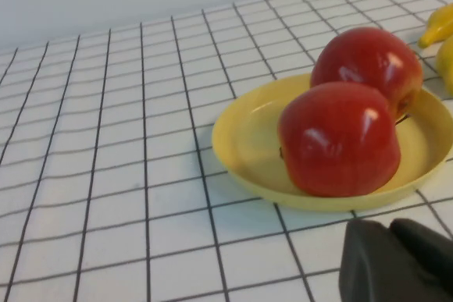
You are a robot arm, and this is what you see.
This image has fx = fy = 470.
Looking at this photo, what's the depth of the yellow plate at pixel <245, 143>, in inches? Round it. 16 inches.
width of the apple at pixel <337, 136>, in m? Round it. 0.07 metres.
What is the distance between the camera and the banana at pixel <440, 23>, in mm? 482 millimetres.
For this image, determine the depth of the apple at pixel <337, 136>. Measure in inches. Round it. 11 inches.
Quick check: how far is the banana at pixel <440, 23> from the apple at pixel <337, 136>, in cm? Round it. 28 centimetres.
